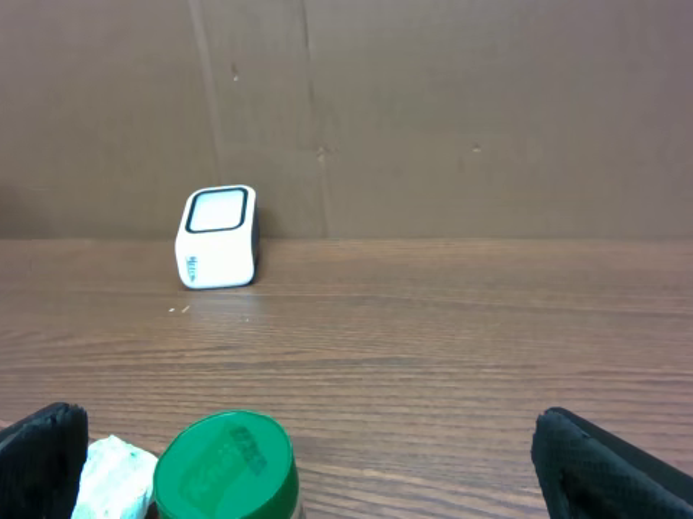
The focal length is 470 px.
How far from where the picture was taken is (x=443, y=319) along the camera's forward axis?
1.495 feet

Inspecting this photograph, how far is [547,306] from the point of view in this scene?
18.18 inches

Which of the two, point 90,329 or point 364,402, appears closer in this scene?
point 364,402

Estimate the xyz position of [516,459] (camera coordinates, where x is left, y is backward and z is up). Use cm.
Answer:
(-10.8, -30.6, -12.8)

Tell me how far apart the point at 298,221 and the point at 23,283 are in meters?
0.381

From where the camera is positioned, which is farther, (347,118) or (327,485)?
(347,118)

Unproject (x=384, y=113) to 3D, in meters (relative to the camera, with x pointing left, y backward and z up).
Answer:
(-0.045, -0.571, 0.177)

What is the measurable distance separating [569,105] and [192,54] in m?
0.454

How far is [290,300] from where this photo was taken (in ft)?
1.665

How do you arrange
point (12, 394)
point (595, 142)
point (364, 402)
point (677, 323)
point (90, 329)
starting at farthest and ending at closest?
point (595, 142) → point (90, 329) → point (677, 323) → point (12, 394) → point (364, 402)

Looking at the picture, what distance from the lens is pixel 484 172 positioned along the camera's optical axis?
580 mm

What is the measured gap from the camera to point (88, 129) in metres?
0.664

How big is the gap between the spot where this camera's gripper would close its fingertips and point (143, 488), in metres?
0.229

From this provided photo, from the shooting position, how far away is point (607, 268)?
0.521 meters

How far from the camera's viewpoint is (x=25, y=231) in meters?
0.780

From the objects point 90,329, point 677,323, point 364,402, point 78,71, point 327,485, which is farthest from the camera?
point 78,71

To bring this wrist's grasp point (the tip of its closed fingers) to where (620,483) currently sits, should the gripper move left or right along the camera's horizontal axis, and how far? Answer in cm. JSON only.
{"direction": "right", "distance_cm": 4.8}

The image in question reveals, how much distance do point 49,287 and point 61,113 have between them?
0.882 feet

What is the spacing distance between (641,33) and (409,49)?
0.230 meters

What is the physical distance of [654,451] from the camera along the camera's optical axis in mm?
306

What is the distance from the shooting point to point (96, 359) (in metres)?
0.431

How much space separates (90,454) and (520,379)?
314 mm

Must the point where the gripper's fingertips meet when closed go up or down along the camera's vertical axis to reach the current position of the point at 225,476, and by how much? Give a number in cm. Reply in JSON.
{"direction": "down", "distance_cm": 6.4}

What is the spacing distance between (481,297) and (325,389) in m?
0.200

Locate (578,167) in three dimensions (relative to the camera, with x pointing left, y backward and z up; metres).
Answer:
(-0.266, -0.557, 0.106)

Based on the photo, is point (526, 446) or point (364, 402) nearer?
point (526, 446)

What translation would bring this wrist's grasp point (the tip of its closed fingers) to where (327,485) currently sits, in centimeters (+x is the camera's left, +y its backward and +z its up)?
(0.5, -20.1, -10.9)
